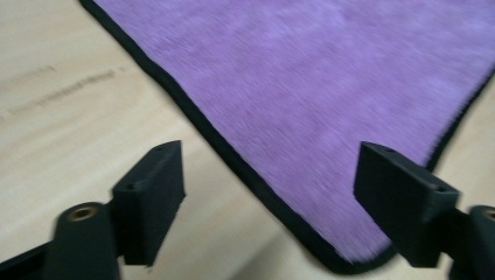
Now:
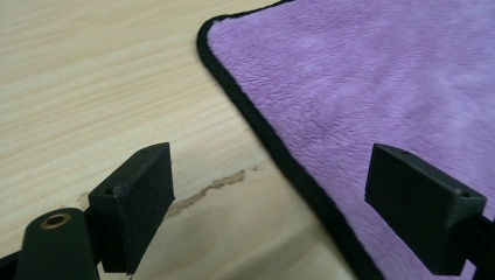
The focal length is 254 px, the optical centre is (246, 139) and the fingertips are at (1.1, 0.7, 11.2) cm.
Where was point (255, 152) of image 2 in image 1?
[120, 57]
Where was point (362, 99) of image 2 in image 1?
[206, 24]
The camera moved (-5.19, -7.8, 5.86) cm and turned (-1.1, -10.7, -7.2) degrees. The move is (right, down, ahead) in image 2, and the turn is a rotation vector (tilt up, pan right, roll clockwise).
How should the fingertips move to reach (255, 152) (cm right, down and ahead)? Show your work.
Match in image 1: (120, 57)
Lens distortion: small
With the camera's turn undone = (120, 57) rotated by (1.1, 10.7, 7.2) degrees = (185, 46)
Disparity in y = 46 - 152 = -106 px
Pixels from centre = 46 - 139 = -93 px
Depth = (focal length × move down - pixels from centre × move ahead) / disparity = (254 × (-7.8) - (-93) × 5.86) / (-106) = (-1981.2 - (-544.98)) / (-106) = -1436.22 / (-106) = 13.5 cm
Right of the camera = (x - centre x) × depth / focal length = (255 - 246) × 13.5 / 254 = 0.5 cm
Down from the camera = (y - centre y) × depth / focal length = (152 - 139) × 13.5 / 254 = 0.7 cm
Offset = (right, down, depth) - fingertips = (0.5, 0.7, 13.5) - (1.1, 0.7, 11.2) = (-0.6, 0.0, 2.3) cm
Would the fingertips close on that exact spot? no
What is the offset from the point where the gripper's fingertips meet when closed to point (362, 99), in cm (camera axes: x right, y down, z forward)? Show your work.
Match in image 1: (206, 24)
Lens distortion: small
With the camera's turn undone = (206, 24) rotated by (1.1, 10.7, 7.2) degrees = (269, 18)
Disparity in x = 269 - 362 = -93 px
Pixels from centre = 269 - 246 = 23 px
Depth = (focal length × move right - pixels from centre × move ahead) / disparity = (254 × (-5.19) - 23 × 5.86) / (-93) = (-1318.26 - 134.78) / (-93) = -1453.04 / (-93) = 15.6 cm
Right of the camera = (x - centre x) × depth / focal length = (362 - 246) × 15.6 / 254 = 7.1 cm
Down from the camera = (y - centre y) × depth / focal length = (99 - 139) × 15.6 / 254 = -2.5 cm
Offset = (right, down, depth) - fingertips = (7.1, -2.5, 15.6) - (1.1, 0.7, 11.2) = (6.0, -3.2, 4.4) cm
Would the fingertips close on that exact spot? no
